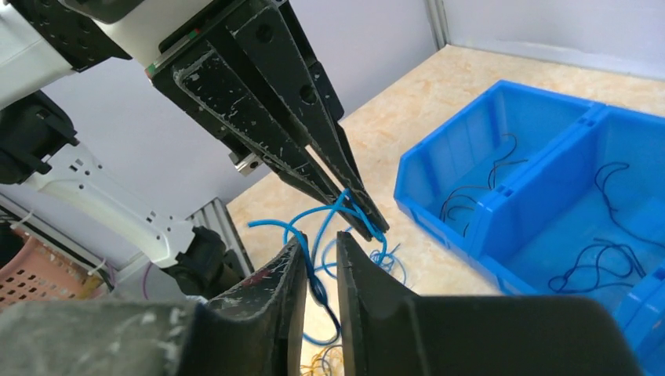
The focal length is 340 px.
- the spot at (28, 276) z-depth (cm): 68
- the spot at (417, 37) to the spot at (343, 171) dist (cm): 86
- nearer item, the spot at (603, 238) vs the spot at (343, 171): spot at (343, 171)
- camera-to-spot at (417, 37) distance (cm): 90
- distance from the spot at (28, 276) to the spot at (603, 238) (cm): 99
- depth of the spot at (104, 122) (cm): 66
